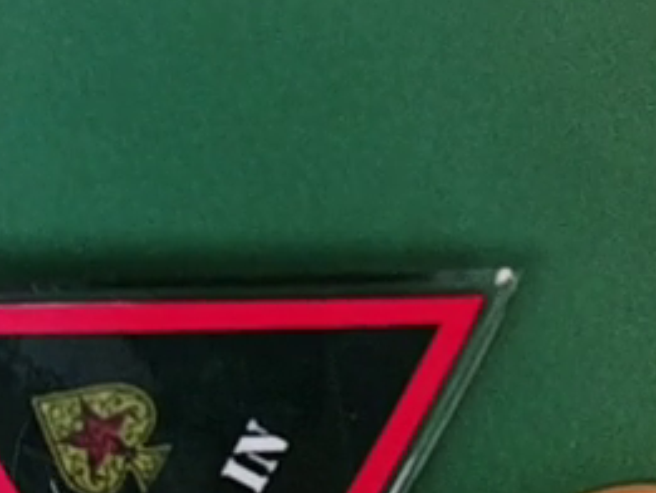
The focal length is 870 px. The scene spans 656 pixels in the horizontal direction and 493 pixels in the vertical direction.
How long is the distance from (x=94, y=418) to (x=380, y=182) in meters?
0.040

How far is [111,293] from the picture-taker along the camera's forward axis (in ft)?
0.279

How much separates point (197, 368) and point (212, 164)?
0.075 feet

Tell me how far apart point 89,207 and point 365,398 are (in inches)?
1.43

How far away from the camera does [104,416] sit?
83 millimetres

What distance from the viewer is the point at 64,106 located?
9.2 centimetres

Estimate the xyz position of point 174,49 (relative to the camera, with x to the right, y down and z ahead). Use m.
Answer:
(-0.017, -0.022, 0.094)

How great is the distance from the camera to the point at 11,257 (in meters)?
0.091

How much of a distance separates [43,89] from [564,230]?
61mm

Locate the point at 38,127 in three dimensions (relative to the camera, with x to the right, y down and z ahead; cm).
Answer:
(-3.2, -1.3, 9.2)

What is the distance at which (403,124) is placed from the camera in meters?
0.096

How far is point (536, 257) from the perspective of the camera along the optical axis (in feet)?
0.320

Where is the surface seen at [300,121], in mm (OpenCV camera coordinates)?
(-3, -14, 95)

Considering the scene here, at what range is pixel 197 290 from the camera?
3.38 inches

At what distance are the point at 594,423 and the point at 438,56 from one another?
4.6 cm

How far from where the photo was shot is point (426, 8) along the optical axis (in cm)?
9.7

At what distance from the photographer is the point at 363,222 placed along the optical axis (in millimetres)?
95
